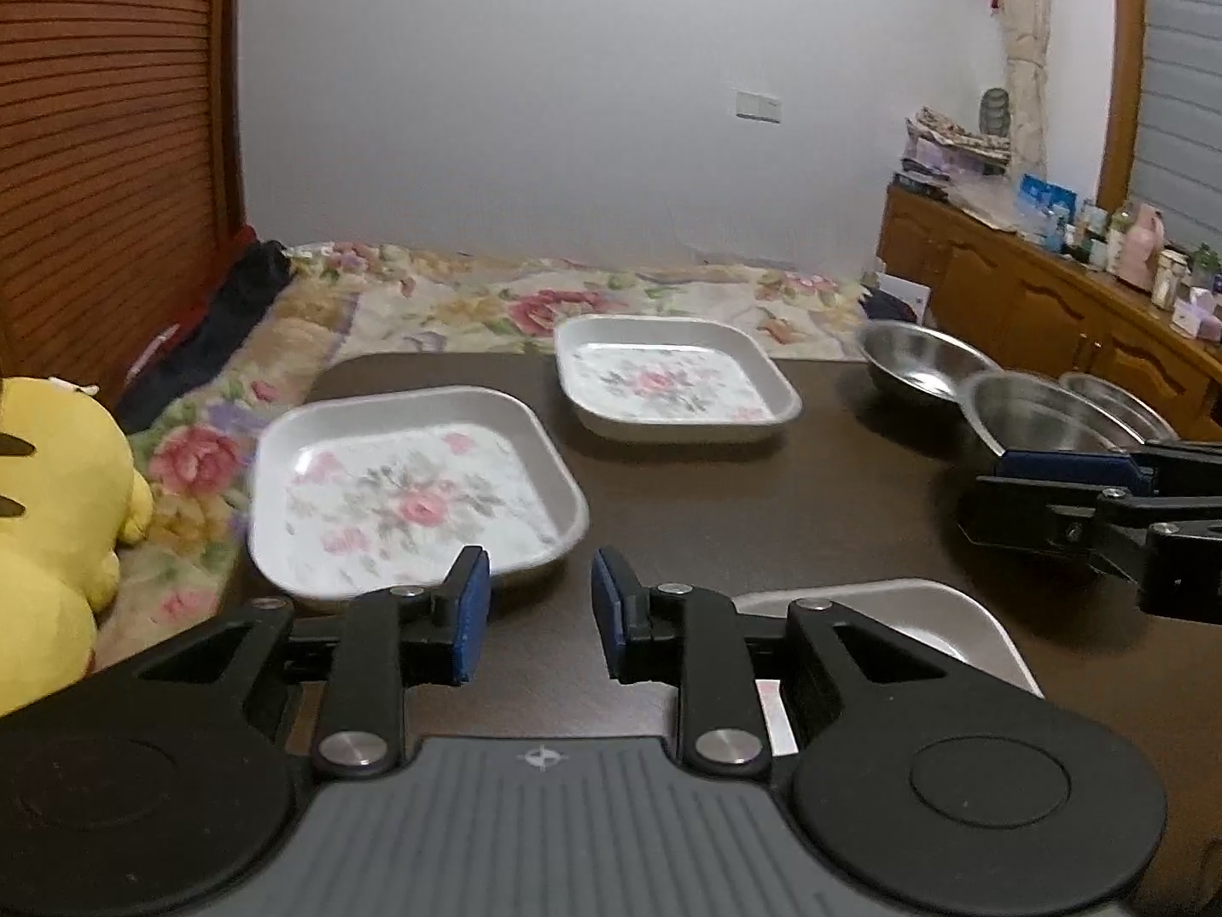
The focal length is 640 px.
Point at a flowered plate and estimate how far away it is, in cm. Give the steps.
Location: (370, 491)
Edges: (253, 512), (567, 470)
Apparent size = sqrt((567 - 253)^2 + (512 - 470)^2) = 317 px
Physical size ≈ 15.5 cm
Depth = focal length * physical size / apparent size = 640 * 15.5 / 317 = 31.3 cm
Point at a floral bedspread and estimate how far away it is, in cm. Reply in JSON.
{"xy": [357, 298], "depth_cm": 118.5}
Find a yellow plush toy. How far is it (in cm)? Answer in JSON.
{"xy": [10, 548], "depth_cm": 39.9}
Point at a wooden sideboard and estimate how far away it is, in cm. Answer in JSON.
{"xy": [1039, 313], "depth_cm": 135.4}
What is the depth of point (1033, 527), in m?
0.24
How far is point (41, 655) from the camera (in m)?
0.37
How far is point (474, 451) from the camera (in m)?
0.34
